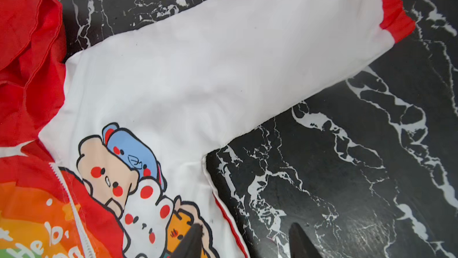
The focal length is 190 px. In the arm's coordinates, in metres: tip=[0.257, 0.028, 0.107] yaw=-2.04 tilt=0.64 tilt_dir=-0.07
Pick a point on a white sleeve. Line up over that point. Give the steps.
White sleeve: at (262, 36)
Spot straight below the gripper: (275, 191)
Offset right in the image ≈ -0.011 m
Offset up in the image ≈ 0.143 m
Image right, in the arm's axes = (cos(yaw), sin(yaw)) = (cos(-2.04), sin(-2.04)) = (-0.452, -0.892)
Image up, in the arm's axes = (-sin(yaw), cos(yaw)) = (0.892, -0.452)
Move = offset right * image right + offset up * image up = -0.011 * (-0.452, -0.892) + 0.143 * (0.892, -0.452) = (0.133, -0.055) m
Goal = tip + move = (0.257, 0.028) + (0.133, -0.055) = (0.390, -0.027) m
Distance to move = sqrt(0.133^2 + (-0.055)^2) = 0.144 m
Lined up to begin with (within 0.02 m)? 0.144 >= 0.02, so no
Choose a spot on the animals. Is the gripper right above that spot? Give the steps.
Animals: at (120, 175)
Spot straight below the gripper: (275, 191)
Offset right in the image ≈ -0.169 m
Offset up in the image ≈ 0.008 m
Image right, in the arm's axes = (cos(yaw), sin(yaw)) = (cos(-2.04), sin(-2.04)) = (-0.452, -0.892)
Image up, in the arm's axes = (-sin(yaw), cos(yaw)) = (0.892, -0.452)
Move = offset right * image right + offset up * image up = -0.169 * (-0.452, -0.892) + 0.008 * (0.892, -0.452) = (0.084, 0.147) m
Goal = tip + move = (0.257, 0.028) + (0.084, 0.147) = (0.341, 0.175) m
Distance to move = sqrt(0.084^2 + 0.147^2) = 0.169 m
Lined up (within 0.02 m)? 0.169 >= 0.02, so no
